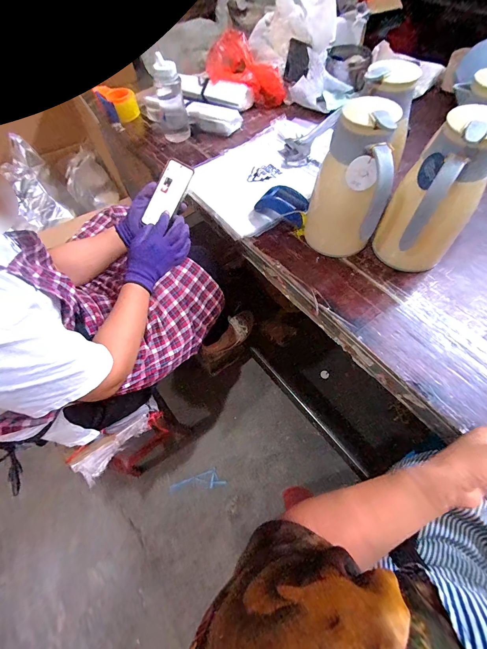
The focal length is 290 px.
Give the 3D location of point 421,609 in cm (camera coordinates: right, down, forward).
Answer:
(11.2, 18.0, 18.2)

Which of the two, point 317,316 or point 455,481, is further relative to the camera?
point 317,316

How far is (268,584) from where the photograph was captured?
19.5cm

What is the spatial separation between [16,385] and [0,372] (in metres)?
0.032

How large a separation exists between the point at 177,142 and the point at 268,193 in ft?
1.410

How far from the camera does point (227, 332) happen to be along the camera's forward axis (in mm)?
1052

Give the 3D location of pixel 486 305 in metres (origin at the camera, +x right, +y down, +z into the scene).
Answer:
(0.458, -0.035, 0.543)

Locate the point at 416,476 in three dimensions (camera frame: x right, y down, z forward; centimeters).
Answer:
(20.0, 17.6, 33.3)

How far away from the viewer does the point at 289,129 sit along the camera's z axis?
86.9cm

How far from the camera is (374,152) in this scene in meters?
0.434

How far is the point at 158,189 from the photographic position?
2.197 ft

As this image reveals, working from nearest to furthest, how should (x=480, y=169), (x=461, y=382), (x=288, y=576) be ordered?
1. (x=288, y=576)
2. (x=480, y=169)
3. (x=461, y=382)

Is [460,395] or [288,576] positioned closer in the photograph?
[288,576]

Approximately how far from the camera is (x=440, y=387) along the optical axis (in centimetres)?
47.0

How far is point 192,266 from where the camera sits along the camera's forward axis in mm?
661

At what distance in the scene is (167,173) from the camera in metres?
0.666

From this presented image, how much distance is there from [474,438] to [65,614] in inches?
51.29

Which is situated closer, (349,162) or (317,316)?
(349,162)

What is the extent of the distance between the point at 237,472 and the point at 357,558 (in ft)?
2.734

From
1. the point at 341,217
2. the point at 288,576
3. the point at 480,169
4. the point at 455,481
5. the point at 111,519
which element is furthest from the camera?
the point at 111,519

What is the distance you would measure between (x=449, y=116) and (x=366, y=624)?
1.903 feet

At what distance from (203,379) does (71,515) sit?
26.71 inches

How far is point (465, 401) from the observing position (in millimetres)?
458
